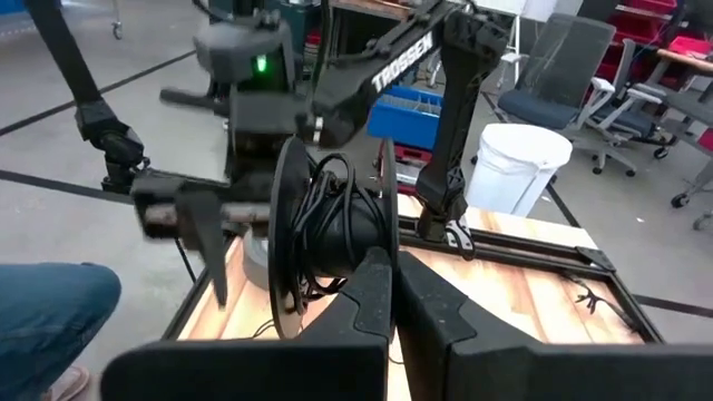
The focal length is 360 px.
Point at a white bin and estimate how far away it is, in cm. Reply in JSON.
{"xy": [513, 167], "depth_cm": 171.9}
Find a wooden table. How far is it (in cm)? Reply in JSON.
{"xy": [524, 301], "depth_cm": 63.5}
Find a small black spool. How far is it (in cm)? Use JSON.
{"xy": [323, 227], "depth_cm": 12.0}
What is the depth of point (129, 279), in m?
1.45
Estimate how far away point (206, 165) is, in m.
2.22
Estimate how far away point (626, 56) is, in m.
3.05
